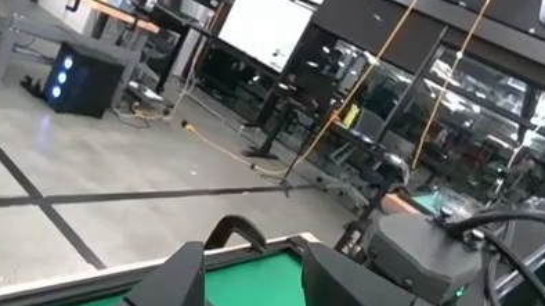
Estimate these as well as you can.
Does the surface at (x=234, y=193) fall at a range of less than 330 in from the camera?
Yes
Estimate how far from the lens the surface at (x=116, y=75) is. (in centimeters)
326.9
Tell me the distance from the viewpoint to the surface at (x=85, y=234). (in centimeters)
194.3
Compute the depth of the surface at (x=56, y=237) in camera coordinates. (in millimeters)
1813
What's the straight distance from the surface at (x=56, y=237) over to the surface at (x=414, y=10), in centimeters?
426.2
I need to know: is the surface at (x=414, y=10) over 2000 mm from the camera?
Yes
